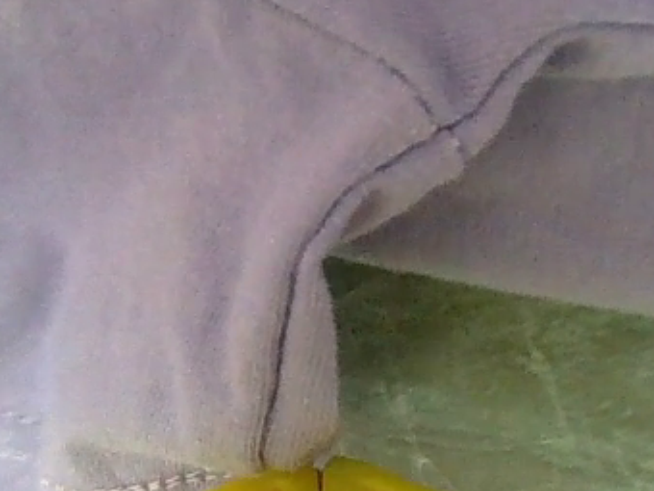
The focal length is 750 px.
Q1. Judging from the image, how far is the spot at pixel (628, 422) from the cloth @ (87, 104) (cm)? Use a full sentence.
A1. The Euclidean distance from the spot at pixel (628, 422) to the cloth @ (87, 104) measures 7.9cm.

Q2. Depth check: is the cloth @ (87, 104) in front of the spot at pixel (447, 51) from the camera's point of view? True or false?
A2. false

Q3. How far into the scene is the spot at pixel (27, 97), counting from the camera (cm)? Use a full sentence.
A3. The distance between the lens and the spot at pixel (27, 97) is 9.7cm.

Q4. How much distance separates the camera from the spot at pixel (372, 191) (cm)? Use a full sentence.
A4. From where the picture was taken, the spot at pixel (372, 191) is about 8.0cm away.

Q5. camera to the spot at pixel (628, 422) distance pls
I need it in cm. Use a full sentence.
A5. The estimated depth of the spot at pixel (628, 422) from the camera is 9.4cm.

